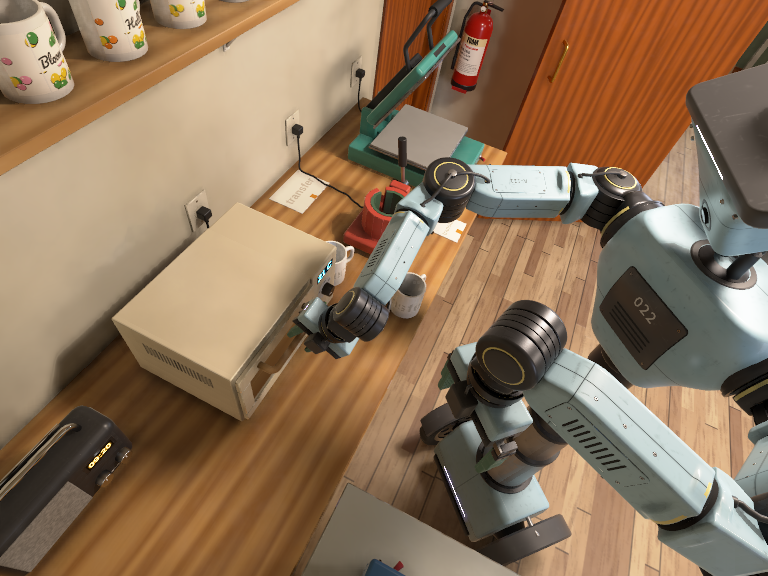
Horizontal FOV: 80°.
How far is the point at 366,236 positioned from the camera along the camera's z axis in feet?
4.29

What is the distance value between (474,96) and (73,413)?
2687mm

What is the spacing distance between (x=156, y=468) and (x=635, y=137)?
102.85 inches

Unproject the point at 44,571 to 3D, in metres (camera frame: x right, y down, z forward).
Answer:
(-0.586, 0.489, 0.788)

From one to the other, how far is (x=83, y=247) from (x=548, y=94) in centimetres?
206.4

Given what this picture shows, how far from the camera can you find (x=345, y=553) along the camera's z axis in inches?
34.01

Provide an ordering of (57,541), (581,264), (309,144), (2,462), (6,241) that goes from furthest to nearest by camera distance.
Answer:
(581,264) → (309,144) → (2,462) → (57,541) → (6,241)

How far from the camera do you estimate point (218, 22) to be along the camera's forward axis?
0.77 metres

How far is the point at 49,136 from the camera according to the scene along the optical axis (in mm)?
555

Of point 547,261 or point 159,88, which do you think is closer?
point 159,88

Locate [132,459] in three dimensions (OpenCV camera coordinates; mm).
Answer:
(-503, 343, 913)

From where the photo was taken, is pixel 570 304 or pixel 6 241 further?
pixel 570 304

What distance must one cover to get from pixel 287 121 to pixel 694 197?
3.16 metres

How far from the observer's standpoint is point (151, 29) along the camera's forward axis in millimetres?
724

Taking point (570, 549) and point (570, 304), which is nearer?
point (570, 549)

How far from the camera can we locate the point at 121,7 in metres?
0.61

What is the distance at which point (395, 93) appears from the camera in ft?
4.31

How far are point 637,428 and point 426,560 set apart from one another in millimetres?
628

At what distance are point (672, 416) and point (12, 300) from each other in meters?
2.51

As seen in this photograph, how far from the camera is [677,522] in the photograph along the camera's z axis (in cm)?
40.2

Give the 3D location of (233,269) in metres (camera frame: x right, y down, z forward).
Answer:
(-0.320, -0.039, 0.969)

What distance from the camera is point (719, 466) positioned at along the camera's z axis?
2044mm

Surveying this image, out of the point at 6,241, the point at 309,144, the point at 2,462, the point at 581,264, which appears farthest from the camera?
the point at 581,264
